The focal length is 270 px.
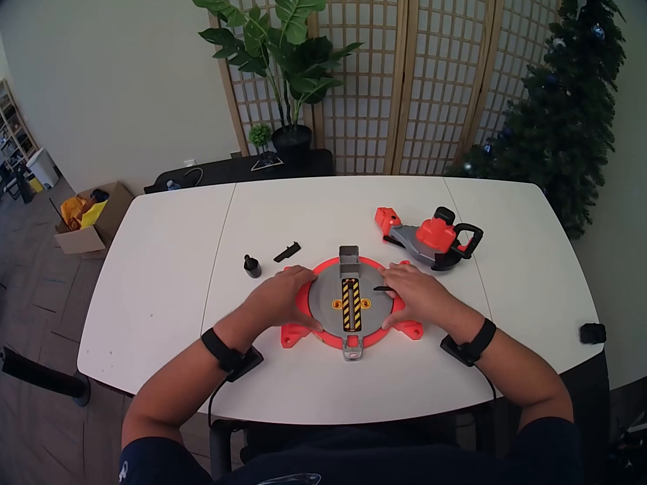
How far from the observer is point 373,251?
551 millimetres

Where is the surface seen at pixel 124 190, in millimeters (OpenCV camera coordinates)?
(-1352, -355, 1414)

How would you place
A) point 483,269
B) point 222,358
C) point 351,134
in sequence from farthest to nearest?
point 351,134 → point 483,269 → point 222,358

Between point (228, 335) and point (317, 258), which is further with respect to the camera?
point (317, 258)

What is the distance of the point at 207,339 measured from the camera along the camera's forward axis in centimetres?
32.8

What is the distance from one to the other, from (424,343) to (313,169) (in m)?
0.99

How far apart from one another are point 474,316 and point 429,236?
21.5cm

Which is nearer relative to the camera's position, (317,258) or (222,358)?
(222,358)

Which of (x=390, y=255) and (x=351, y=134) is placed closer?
(x=390, y=255)

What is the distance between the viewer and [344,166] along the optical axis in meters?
1.39

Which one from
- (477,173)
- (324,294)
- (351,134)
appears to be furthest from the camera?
(351,134)

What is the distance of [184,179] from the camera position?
1208 mm

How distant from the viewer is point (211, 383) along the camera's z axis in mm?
307

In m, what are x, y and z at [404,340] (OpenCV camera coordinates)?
(0.149, 0.181, 0.452)

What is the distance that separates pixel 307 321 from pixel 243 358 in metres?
0.12

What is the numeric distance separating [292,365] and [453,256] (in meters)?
0.38

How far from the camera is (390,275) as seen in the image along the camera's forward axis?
44.4 centimetres

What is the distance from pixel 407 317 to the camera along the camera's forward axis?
16.01 inches

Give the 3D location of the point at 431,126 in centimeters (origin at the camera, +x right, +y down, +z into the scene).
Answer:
(54.4, -58.7, 117.5)

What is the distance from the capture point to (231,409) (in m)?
0.39

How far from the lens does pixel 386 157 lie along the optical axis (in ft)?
4.44

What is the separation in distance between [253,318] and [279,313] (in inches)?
1.74

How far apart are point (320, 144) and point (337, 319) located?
1.07m
